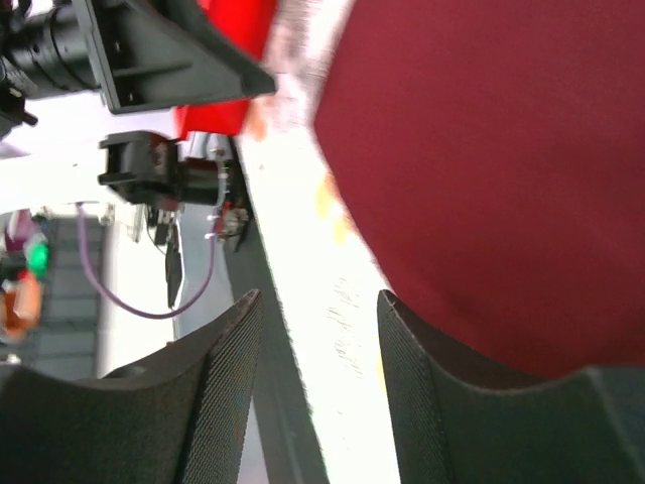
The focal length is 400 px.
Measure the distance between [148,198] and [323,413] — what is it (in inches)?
12.91

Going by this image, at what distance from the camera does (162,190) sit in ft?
1.54

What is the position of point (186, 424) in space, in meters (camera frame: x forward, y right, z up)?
(0.068, -0.024, -0.031)

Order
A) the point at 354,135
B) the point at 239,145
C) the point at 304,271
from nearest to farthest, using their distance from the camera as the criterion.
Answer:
1. the point at 354,135
2. the point at 304,271
3. the point at 239,145

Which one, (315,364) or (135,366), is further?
(315,364)

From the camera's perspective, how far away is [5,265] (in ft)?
8.12

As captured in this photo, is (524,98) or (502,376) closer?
(502,376)

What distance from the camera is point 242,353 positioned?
4.35 inches

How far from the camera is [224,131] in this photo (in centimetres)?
49.6

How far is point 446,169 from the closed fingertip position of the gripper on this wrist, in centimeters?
7.7

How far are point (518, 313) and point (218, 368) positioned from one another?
0.359 feet

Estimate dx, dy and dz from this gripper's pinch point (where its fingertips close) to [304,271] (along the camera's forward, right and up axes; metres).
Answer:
(0.186, -0.014, -0.002)

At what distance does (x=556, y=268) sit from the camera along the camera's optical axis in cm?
13.0

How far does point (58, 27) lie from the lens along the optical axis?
257mm

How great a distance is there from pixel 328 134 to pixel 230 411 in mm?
196

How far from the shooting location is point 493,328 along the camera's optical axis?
0.15 meters

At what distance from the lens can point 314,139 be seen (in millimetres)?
276

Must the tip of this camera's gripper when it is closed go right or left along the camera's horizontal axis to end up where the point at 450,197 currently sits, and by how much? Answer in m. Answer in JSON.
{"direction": "right", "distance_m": 0.055}

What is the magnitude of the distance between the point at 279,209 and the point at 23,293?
268.2 centimetres

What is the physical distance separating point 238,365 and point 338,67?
20.4 centimetres

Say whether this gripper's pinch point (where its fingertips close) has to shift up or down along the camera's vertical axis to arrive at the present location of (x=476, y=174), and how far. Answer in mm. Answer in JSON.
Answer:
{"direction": "up", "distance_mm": 47}

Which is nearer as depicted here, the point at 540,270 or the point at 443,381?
the point at 443,381

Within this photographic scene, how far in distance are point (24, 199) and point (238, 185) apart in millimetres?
249

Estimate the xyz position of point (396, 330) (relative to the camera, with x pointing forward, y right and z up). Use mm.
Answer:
(109, 20, -23)

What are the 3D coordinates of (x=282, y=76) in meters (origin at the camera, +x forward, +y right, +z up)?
(0.402, -0.041, 0.173)

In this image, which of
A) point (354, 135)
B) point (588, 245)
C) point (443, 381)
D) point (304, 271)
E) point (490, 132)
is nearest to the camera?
point (443, 381)

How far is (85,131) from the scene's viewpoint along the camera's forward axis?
0.72 meters
